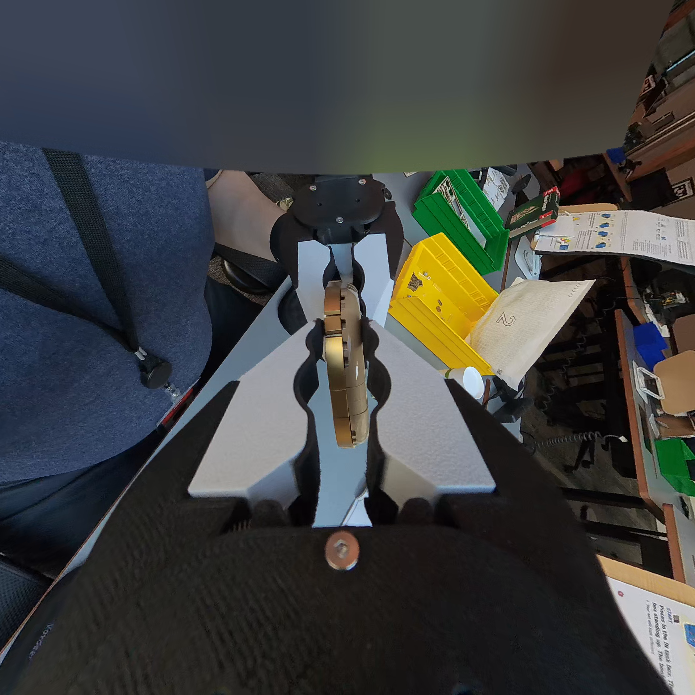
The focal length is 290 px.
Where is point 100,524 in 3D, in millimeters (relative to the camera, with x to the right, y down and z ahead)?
(-266, 191, 315)

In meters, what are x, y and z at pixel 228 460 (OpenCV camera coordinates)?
(-0.028, 0.027, 0.070)

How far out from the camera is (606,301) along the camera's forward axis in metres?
2.112

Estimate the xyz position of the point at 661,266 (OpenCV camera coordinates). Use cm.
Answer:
(197.4, -50.9, 183.5)

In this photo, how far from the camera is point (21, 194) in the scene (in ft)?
0.519

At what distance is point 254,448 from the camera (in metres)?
0.072

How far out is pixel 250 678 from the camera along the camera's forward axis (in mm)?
38

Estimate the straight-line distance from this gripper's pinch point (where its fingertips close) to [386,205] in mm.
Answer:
127

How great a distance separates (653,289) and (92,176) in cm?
325.3

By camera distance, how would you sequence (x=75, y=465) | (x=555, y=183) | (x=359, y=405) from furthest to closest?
(x=555, y=183) → (x=75, y=465) → (x=359, y=405)

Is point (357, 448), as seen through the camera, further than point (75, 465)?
Yes

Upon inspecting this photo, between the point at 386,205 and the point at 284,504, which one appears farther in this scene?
the point at 386,205

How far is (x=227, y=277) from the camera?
1127mm

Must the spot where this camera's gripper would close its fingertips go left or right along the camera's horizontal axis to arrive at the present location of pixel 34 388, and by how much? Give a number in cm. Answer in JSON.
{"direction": "left", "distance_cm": 21.1}

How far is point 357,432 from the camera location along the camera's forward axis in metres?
0.153

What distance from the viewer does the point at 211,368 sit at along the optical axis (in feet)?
1.571

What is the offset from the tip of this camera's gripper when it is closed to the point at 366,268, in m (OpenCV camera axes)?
(0.015, -0.043, 0.055)

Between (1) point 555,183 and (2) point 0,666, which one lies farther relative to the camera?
(1) point 555,183

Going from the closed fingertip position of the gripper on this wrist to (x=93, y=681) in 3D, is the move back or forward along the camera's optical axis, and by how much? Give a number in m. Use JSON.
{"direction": "back", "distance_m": 0.116}

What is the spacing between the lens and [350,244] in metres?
0.239

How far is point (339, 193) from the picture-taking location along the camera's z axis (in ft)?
0.760

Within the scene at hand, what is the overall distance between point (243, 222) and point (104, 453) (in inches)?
12.17

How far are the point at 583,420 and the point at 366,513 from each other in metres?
2.363

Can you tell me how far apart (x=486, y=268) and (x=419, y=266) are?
21.9 centimetres

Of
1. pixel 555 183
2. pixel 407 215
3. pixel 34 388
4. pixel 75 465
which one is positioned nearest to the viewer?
pixel 34 388

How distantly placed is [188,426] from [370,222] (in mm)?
196

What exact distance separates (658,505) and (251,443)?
6.867 ft
